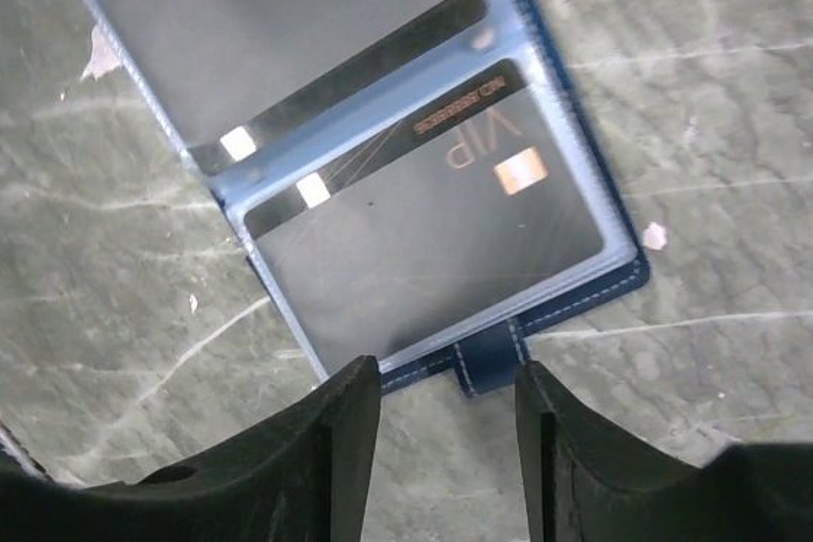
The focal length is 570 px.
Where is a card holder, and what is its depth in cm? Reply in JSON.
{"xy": [394, 149], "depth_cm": 14.6}
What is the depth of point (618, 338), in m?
0.17
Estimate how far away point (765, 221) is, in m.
0.16
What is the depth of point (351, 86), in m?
0.14
